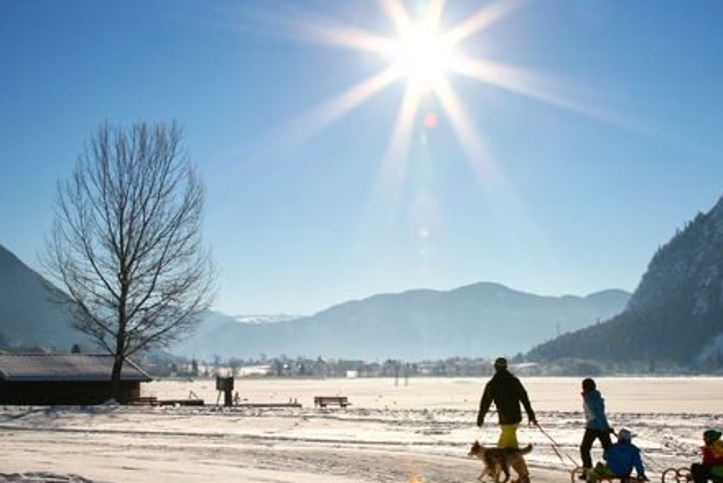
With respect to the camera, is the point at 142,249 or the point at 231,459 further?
the point at 142,249

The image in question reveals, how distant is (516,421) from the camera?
12.5m

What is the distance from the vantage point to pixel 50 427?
22600 millimetres

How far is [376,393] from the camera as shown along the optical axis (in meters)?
78.5

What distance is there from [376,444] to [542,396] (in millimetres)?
47792

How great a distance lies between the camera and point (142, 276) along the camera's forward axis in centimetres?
3673

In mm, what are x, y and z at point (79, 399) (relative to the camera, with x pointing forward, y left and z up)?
(42582, 17158, -9800)

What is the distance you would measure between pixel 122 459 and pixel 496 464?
7.64m

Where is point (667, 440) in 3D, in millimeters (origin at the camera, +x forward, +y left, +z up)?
(21019, -10035, -6531)

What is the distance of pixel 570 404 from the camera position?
155ft

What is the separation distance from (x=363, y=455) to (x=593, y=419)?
5671 mm

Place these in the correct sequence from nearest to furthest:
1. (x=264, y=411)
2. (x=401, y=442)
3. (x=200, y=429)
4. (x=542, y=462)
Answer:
(x=542, y=462) → (x=401, y=442) → (x=200, y=429) → (x=264, y=411)

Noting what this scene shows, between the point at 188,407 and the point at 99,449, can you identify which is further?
the point at 188,407

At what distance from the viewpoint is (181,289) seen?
3700cm

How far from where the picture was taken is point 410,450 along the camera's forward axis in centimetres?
1723

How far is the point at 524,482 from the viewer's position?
38.1 feet

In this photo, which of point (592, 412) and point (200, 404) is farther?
point (200, 404)

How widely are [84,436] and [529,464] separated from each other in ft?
41.5

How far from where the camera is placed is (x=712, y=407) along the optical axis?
1557 inches

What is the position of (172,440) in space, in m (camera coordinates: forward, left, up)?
(18.87, 5.20, -5.54)

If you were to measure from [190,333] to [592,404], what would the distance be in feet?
98.0

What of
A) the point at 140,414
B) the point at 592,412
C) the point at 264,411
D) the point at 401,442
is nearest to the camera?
the point at 592,412

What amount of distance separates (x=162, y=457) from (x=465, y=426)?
621 inches
